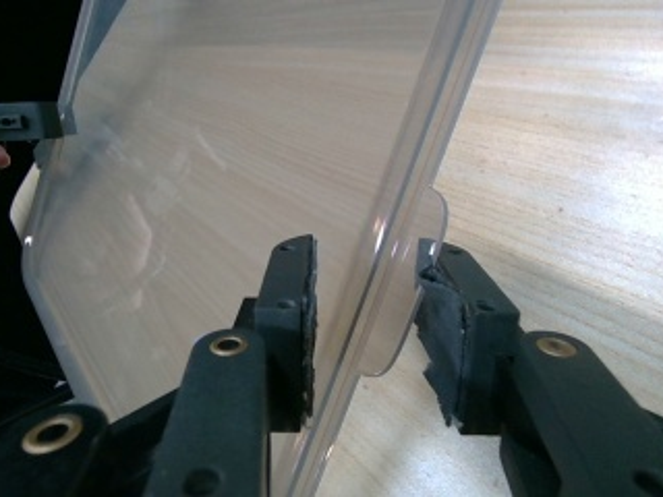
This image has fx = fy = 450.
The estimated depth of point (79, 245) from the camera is 12.3 in.
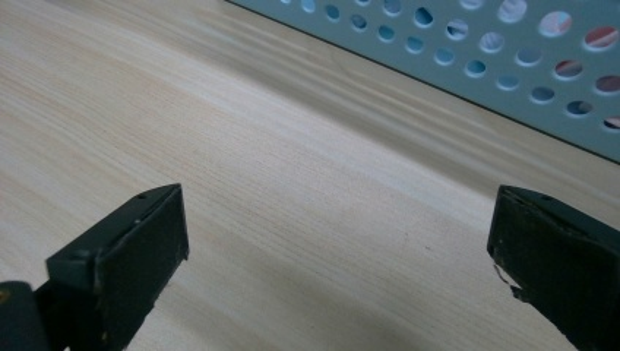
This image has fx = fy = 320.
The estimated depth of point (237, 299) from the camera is 5.0 in.
